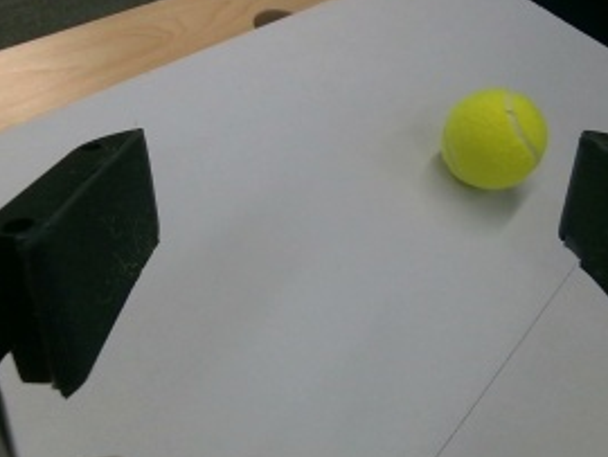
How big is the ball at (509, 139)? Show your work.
True size ≈ 6.5 cm
Endpoints: (442, 139), (548, 139)
Size in the image = 548 - 442 = 106 px
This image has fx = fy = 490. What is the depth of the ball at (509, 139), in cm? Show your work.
Distance from the camera = focal length * true size / size in the image = 490 * 6.5 / 106 = 30.0 cm
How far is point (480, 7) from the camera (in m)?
0.50
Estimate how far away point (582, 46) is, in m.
0.50
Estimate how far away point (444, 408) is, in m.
0.24
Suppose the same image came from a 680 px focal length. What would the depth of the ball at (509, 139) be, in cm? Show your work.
Distance from the camera = focal length * true size / size in the image = 680 * 6.5 / 106 = 41.7 cm
